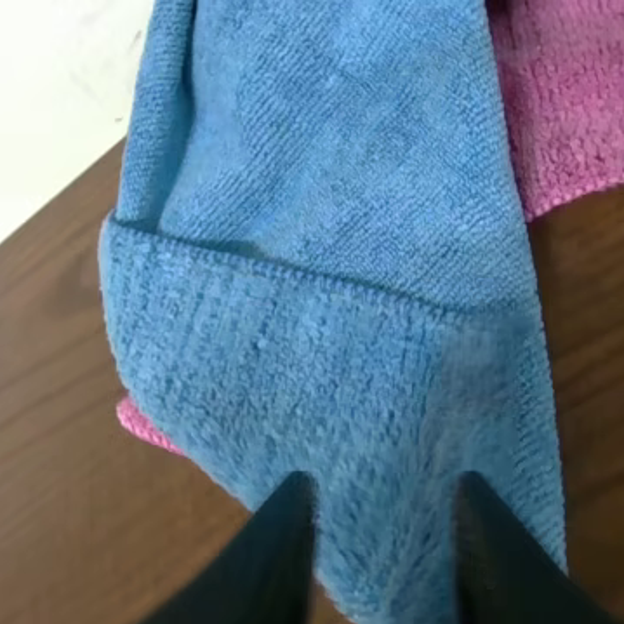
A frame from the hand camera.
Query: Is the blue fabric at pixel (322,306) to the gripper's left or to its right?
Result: Left.
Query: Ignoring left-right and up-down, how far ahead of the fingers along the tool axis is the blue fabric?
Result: 56 mm.
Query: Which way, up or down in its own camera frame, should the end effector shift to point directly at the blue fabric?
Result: Up.
